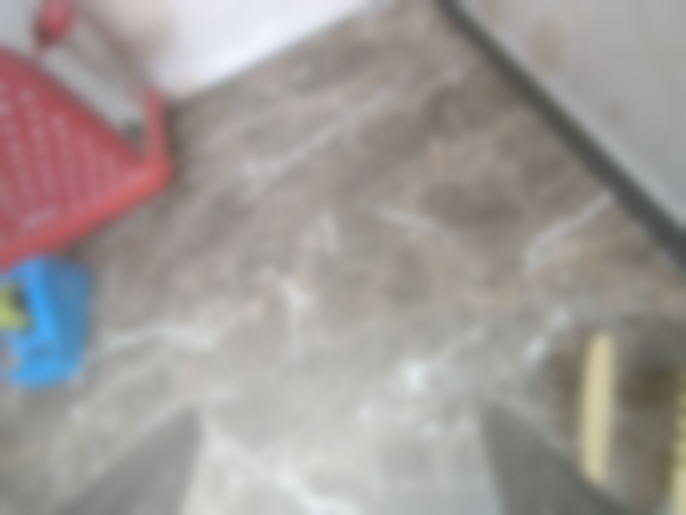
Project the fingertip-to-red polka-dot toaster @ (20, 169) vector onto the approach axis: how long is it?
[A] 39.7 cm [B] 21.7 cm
[B]

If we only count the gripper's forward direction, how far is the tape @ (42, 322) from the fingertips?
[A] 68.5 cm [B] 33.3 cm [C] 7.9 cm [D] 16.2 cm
[D]

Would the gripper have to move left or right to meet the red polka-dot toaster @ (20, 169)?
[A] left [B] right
[A]

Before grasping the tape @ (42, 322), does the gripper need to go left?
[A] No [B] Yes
[B]

